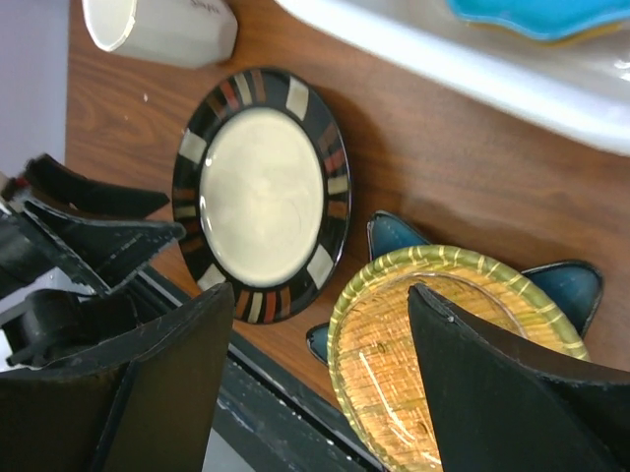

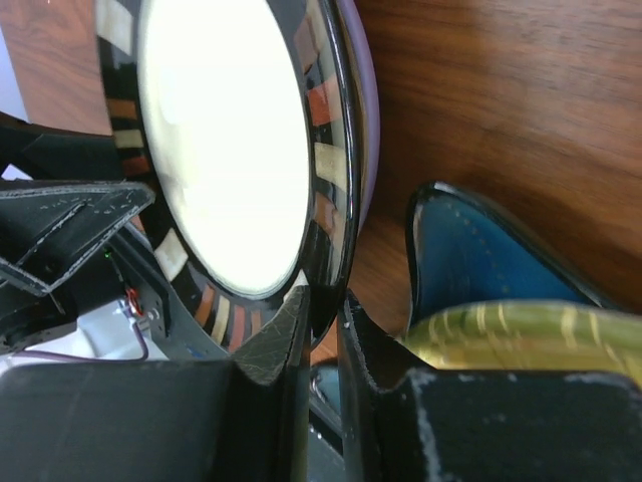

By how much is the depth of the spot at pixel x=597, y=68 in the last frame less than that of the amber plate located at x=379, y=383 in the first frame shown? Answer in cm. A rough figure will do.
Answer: 18 centimeters.
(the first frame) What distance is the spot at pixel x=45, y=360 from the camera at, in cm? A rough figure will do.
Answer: Approx. 44 centimeters.
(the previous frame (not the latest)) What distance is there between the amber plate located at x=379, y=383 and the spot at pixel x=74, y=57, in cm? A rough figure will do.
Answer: Approx. 64 centimeters.
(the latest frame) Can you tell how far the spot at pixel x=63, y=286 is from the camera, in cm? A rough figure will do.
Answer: Approx. 40 centimeters.
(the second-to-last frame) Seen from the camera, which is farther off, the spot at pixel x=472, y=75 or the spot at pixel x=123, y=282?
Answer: The spot at pixel x=123, y=282.
